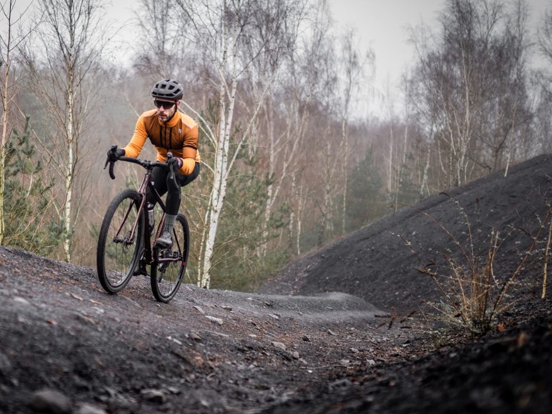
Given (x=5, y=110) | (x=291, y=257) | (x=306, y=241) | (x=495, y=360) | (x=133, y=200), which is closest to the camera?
(x=495, y=360)

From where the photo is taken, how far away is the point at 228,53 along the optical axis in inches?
528

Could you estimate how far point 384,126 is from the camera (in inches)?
2600

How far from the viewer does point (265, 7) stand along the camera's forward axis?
1460cm

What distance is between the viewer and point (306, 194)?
2946cm

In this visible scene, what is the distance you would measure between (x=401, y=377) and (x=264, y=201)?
13480mm

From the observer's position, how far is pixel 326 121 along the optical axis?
30.2 m

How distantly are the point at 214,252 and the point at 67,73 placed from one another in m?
5.71

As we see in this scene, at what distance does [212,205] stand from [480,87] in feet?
55.9

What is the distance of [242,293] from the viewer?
9.28m

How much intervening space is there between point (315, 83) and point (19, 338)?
74.6 ft

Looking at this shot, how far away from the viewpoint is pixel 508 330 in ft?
14.6

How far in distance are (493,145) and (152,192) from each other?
28.0 metres

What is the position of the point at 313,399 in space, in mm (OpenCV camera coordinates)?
(227, 1167, 2923)

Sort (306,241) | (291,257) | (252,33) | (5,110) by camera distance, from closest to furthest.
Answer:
(5,110)
(252,33)
(291,257)
(306,241)

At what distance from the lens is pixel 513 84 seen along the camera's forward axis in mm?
25720

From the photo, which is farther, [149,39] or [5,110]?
[149,39]

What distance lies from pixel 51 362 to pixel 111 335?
0.71 m

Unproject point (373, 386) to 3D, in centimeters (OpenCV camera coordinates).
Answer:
(59, 110, 297)

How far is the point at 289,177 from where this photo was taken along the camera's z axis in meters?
30.0

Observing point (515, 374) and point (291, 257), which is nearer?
point (515, 374)

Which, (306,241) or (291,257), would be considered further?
(306,241)

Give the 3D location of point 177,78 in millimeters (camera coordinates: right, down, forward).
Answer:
(-3912, -5097, 19040)
